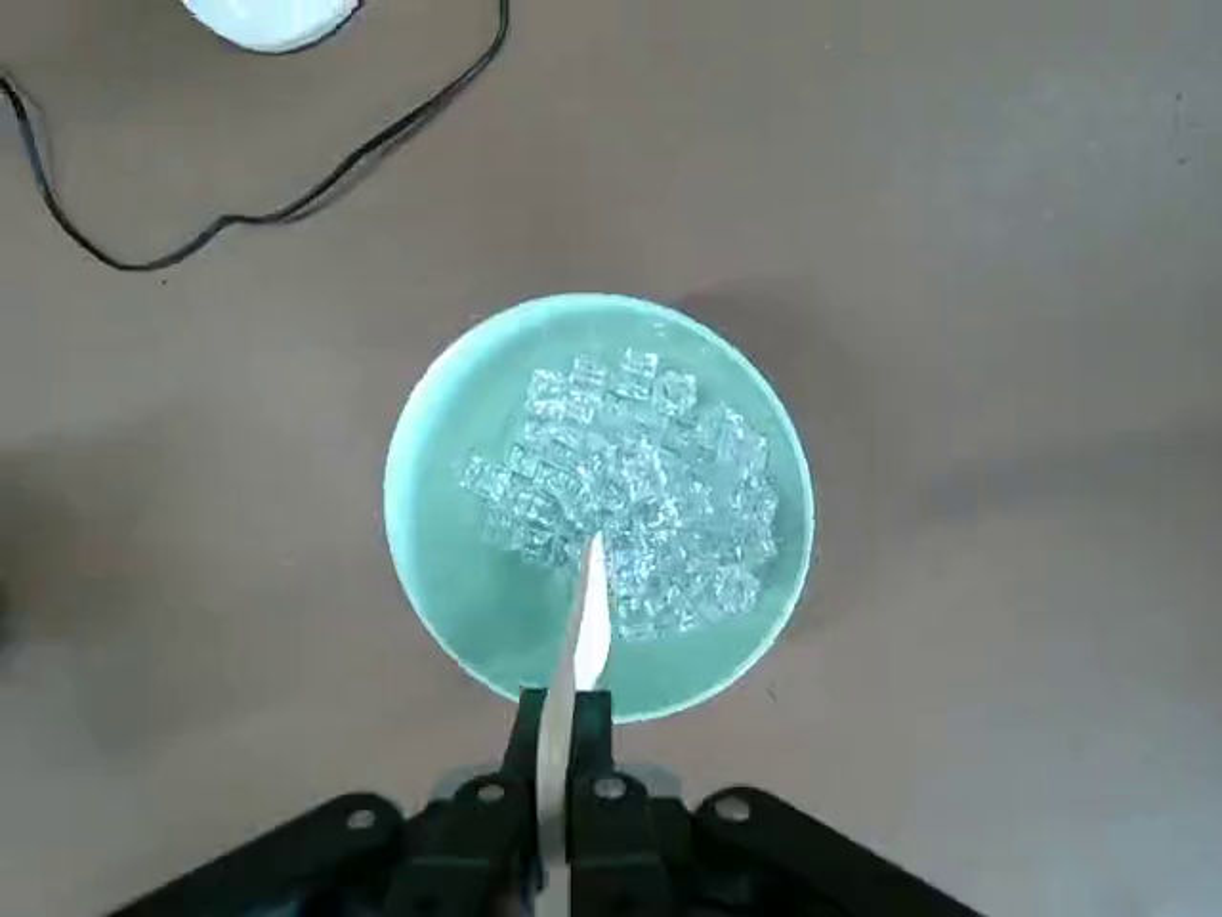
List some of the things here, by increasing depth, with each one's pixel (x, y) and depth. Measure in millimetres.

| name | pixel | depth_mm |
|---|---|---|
| clear plastic cube | [674, 392] | 375 |
| mint green bowl | [499, 616] | 375 |
| clear plastic cube | [547, 398] | 388 |

